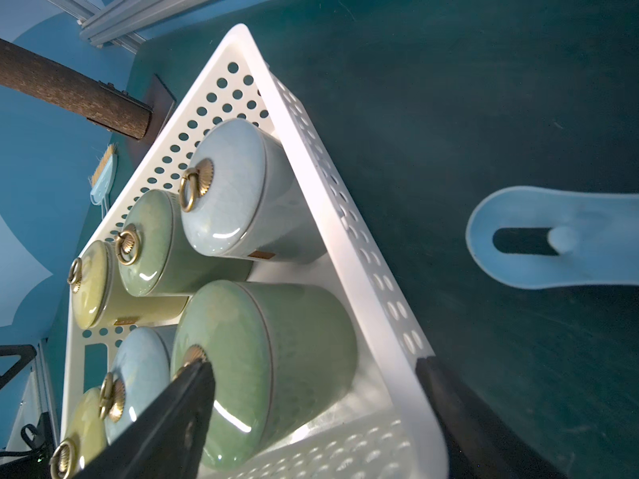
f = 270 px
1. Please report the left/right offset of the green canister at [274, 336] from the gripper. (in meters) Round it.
0.02 to the left
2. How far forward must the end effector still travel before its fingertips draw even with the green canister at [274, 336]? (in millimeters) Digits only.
26
